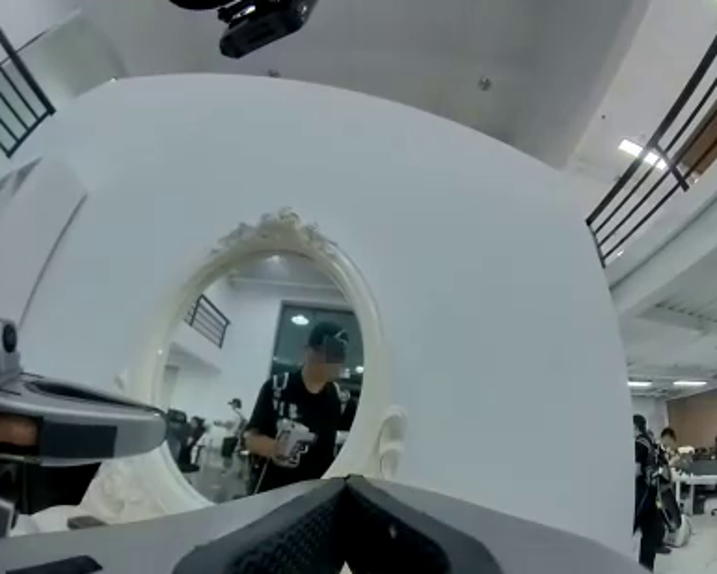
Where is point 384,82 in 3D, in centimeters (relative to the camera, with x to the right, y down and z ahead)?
(41.0, -309.2, 392.6)

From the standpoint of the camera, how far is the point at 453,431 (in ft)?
1.475

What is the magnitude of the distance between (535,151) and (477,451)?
5.064 meters

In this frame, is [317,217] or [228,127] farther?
[228,127]

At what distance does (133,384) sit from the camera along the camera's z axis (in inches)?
18.09

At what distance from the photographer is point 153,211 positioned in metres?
0.712

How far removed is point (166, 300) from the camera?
1.853ft

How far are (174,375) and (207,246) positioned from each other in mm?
314

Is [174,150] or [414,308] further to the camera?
[174,150]

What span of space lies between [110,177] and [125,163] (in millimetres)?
85

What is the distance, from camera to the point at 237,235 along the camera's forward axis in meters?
0.627

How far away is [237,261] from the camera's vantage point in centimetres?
63.5

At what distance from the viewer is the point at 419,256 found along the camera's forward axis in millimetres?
640

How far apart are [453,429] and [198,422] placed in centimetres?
50.2

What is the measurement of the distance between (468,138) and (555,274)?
575mm

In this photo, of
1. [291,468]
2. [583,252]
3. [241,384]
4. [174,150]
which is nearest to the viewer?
[291,468]

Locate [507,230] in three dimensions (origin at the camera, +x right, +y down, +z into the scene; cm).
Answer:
(39.2, -16.0, 71.2)

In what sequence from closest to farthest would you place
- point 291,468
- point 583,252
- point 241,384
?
point 291,468
point 241,384
point 583,252

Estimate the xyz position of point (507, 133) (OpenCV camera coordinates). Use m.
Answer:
(2.428, -2.603, 4.241)

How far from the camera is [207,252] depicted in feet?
2.032

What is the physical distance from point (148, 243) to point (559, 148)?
16.300 feet

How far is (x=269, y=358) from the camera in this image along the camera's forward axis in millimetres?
549

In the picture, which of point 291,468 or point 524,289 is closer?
point 291,468
